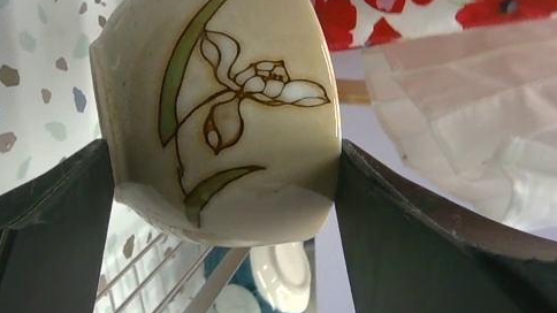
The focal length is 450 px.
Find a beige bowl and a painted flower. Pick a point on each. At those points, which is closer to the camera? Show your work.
Beige bowl: pixel (215, 97), depth ≈ 12.6 cm
Painted flower: pixel (505, 0), depth ≈ 28.3 cm
Comparison: 12.6 < 28.3
Answer: beige bowl
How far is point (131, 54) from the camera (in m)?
0.138
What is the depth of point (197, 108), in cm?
12.7
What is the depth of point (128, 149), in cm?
13.7
